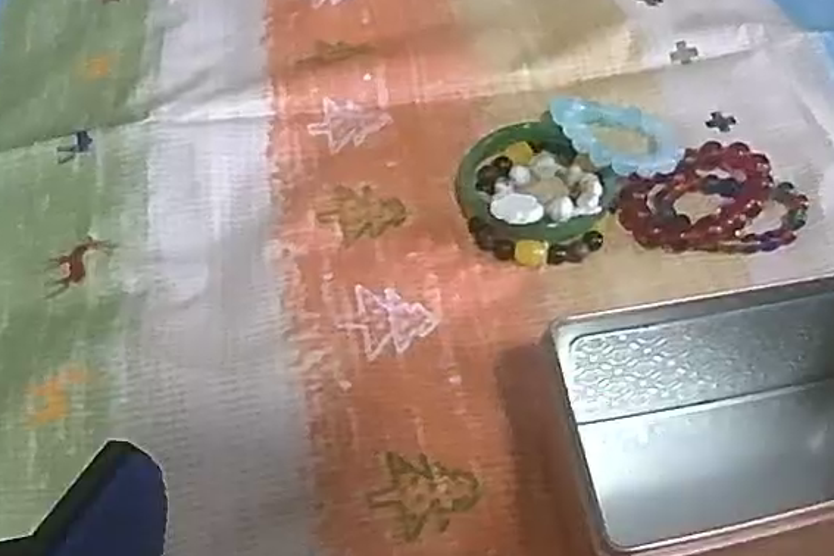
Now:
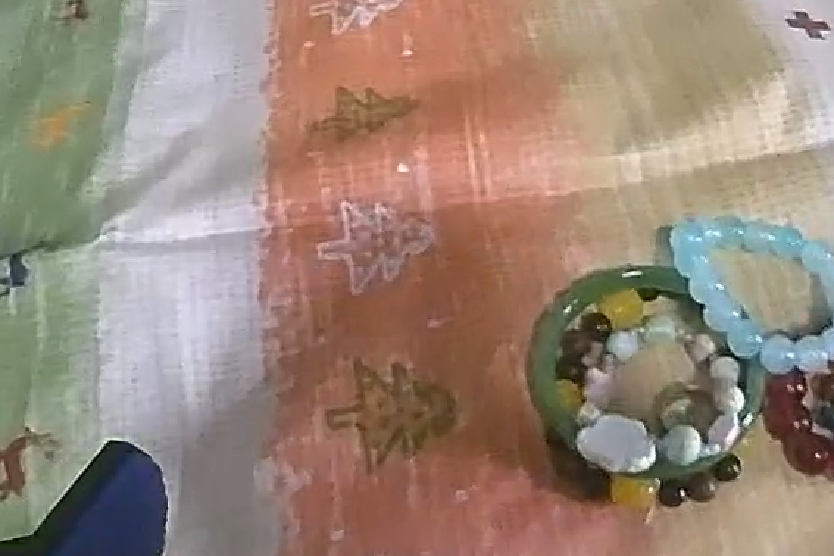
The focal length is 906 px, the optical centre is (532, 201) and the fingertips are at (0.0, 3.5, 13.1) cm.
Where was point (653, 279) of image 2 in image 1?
[540, 135]
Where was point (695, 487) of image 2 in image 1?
[572, 252]
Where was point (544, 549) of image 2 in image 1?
[470, 289]
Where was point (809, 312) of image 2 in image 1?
[648, 160]
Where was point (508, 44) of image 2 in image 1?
[436, 15]
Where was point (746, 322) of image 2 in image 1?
[603, 149]
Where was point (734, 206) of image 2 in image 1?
[594, 99]
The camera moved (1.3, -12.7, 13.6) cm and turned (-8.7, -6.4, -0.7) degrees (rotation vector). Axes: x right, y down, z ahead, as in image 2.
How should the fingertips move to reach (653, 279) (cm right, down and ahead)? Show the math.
Same point in image 1: (540, 135)
Lens distortion: small
With the camera's turn undone = (540, 135) rotated by (8.7, 6.4, 0.7) degrees = (645, -6)
Parallax in y = -6 - 279 = -285 px
Pixels from centre = -6 - 201 = -207 px
Depth = (focal length · move down - pixels from centre · move ahead) / parallax = (906 · (-12.7) - (-207) · 13.6) / (-285) = (-11506.2 - (-2815.2)) / (-285) = -8691 / (-285) = 30.5 cm
Right of the camera = (x - centre x) · depth / focal length = (653 - 532) · 30.5 / 906 = 4.1 cm
Down from the camera = (y - centre y) · depth / focal length = (279 - 201) · 30.5 / 906 = 2.6 cm
Offset = (right, down, depth) - fingertips = (4.1, 2.6, 30.5) - (0.0, 3.5, 13.1) = (4.1, -0.9, 17.4) cm
Would closing now pinch that exact spot? no
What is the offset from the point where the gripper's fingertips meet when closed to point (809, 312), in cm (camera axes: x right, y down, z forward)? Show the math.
Same point in image 1: (648, 160)
Lens distortion: small
With the camera's turn undone = (648, 160) rotated by (8.7, 6.4, 0.7) degrees = (758, 20)
Parallax in y = 20 - 312 = -292 px
Pixels from centre = 20 - 201 = -181 px
Depth = (focal length · move down - pixels from centre · move ahead) / parallax = (906 · (-12.7) - (-181) · 13.6) / (-292) = (-11506.2 - (-2461.6)) / (-292) = -9044.6 / (-292) = 31.0 cm
Right of the camera ≈ 9.9 cm
Down from the camera ≈ 3.9 cm
Offset = (right, down, depth) - fingertips = (9.9, 3.9, 31.0) - (0.0, 3.5, 13.1) = (9.9, 0.4, 17.9) cm
Would closing now pinch that exact spot? no
